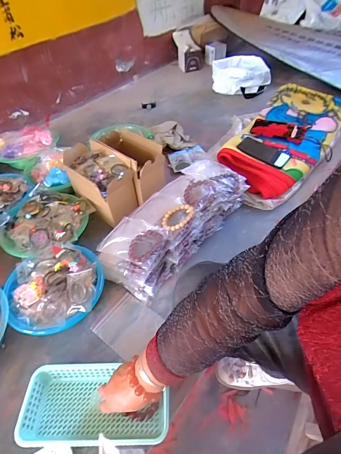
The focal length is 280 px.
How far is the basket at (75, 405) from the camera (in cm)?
53.2
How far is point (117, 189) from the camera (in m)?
0.782
